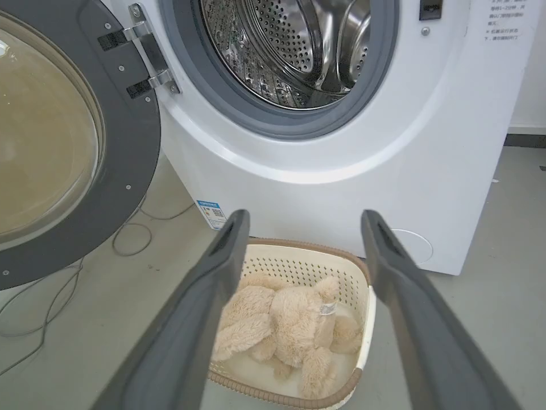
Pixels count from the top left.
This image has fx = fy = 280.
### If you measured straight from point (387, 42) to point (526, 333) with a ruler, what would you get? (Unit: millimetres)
531mm

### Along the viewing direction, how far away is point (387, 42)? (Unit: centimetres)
31.1cm

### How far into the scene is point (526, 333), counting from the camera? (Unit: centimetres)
43.7cm

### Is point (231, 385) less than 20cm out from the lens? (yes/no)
No

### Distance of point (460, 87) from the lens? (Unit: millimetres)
294mm

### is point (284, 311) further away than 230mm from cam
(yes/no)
Yes

